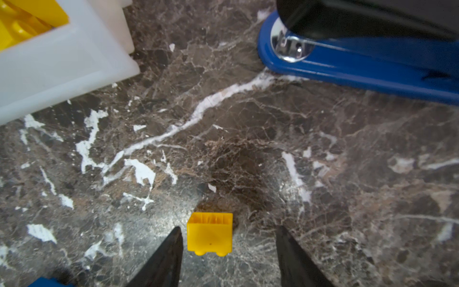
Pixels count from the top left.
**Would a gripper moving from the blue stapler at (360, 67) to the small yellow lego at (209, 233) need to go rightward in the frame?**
no

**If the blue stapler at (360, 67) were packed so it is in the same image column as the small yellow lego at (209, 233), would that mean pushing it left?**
yes

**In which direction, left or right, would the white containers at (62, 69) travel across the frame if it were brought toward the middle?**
right

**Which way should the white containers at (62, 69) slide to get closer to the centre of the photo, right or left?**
right

